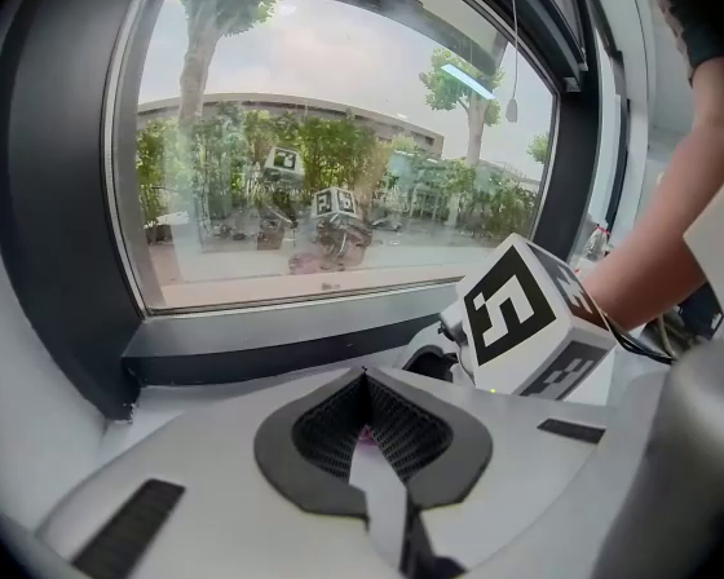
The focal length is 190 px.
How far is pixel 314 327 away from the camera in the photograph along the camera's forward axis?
0.741 feet

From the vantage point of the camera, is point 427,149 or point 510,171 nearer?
point 427,149

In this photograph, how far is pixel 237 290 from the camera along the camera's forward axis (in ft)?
0.774

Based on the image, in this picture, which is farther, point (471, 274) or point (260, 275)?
point (260, 275)

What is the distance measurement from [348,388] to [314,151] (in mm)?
243

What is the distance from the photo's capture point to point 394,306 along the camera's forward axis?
28.3 centimetres

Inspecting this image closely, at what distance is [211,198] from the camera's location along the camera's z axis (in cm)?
17.6

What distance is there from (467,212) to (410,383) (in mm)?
367

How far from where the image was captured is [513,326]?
0.079 metres

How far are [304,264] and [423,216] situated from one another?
207 mm

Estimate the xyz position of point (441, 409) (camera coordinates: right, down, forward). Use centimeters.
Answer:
(3.0, 4.6, 6.6)

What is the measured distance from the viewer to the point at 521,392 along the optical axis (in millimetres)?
67

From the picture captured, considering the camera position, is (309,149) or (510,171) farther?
(510,171)

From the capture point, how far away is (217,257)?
0.685ft

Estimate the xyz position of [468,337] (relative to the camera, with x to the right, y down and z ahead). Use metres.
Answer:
(0.066, 0.031, 0.111)

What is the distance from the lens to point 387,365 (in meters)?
0.255

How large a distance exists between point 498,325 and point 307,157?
0.812ft

